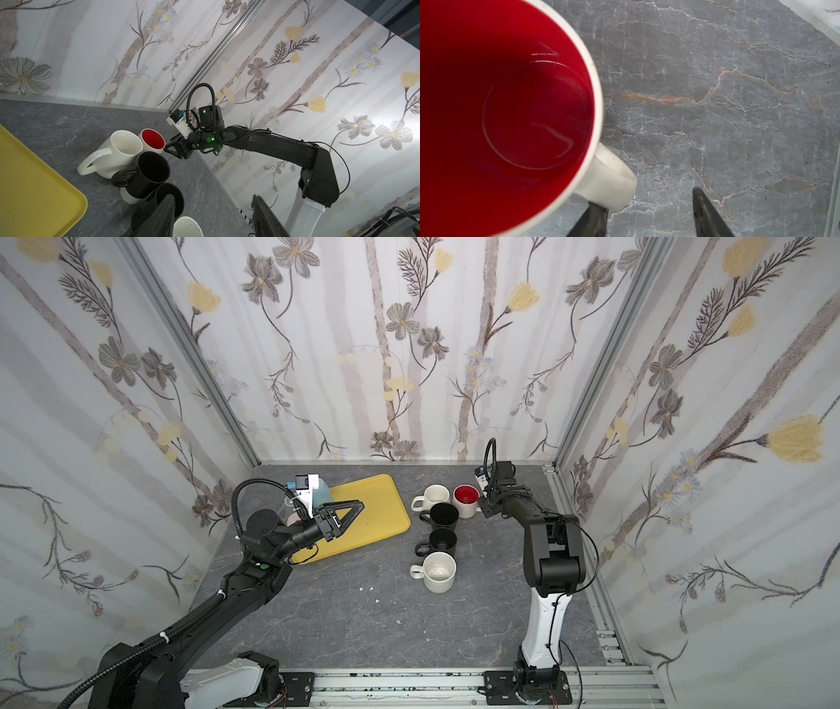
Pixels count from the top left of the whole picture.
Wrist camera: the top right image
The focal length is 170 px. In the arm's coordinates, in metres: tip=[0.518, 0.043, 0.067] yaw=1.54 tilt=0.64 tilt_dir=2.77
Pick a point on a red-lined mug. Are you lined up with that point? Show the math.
Red-lined mug: at (495, 89)
Where the gripper would land if it went straight down: (632, 175)
Error right in the picture ≈ -0.099 m
Error up in the picture ≈ 0.062 m
Picture right, in the arm's axes = (cos(yaw), sin(yaw)) = (cos(1.54), sin(1.54)) = (0.031, 1.000)
Picture up, in the arm's axes = (-sin(yaw), cos(yaw)) = (-1.000, 0.031)
Move = error right × picture right + error up × picture up = -0.099 × (0.031, 1.000) + 0.062 × (-1.000, 0.031) = (-0.065, -0.097) m
Goal = tip + move = (0.518, 0.043) + (-0.065, -0.097) = (0.453, -0.054) m
Distance to move = √((-0.065)² + (-0.097)²) = 0.117 m
Lined up (within 0.02 m)? 0.117 ≥ 0.02, so no
